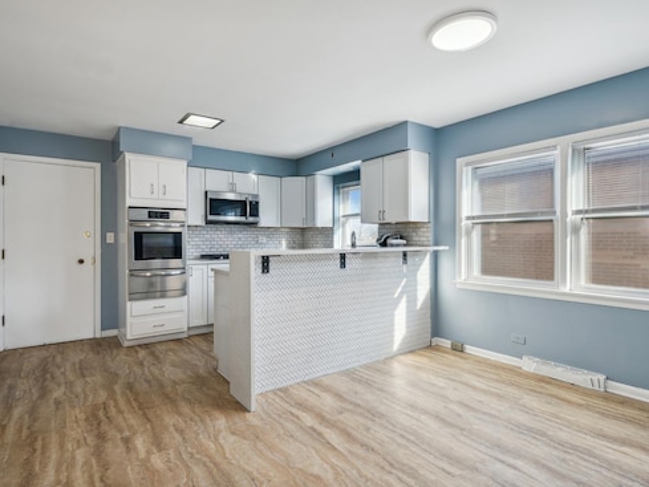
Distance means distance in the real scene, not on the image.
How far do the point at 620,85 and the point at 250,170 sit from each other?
4488 millimetres

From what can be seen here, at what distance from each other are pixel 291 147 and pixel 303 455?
4219 millimetres

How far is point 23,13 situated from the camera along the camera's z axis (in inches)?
88.7

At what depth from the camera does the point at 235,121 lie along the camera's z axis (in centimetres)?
428

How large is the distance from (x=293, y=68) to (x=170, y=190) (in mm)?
2595

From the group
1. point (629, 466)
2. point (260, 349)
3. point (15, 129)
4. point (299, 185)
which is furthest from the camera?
point (299, 185)

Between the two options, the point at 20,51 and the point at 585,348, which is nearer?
the point at 20,51

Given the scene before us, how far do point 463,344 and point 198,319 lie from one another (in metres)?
3.37

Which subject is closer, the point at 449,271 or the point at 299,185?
the point at 449,271

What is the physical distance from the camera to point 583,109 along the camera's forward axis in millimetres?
3245

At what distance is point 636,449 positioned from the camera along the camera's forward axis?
7.35ft

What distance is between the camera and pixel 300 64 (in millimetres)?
2885

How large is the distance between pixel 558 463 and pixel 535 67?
8.83 ft

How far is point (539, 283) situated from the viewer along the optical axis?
3.62 metres

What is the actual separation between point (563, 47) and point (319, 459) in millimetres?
3075

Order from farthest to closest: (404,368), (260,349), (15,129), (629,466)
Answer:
(15,129) > (404,368) > (260,349) > (629,466)

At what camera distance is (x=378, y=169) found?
4602 mm

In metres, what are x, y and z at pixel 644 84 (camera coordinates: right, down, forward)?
(2.44, -1.21, 2.90)

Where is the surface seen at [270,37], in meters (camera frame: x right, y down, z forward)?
(-0.35, -1.34, 2.51)

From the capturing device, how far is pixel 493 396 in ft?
9.89

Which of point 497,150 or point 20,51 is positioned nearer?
point 20,51

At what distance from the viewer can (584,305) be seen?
3.25 m

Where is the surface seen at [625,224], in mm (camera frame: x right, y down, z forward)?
(2441, -151, 3080)
